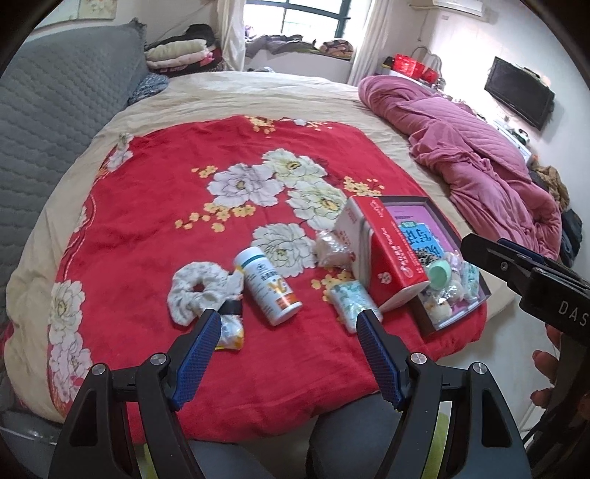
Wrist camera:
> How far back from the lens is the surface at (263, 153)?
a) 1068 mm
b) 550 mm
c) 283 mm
b
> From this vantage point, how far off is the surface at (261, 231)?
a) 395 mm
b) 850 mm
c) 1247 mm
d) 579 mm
a
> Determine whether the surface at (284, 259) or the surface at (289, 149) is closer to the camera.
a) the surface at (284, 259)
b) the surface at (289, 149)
a
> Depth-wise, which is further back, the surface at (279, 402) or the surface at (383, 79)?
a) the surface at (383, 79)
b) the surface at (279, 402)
a
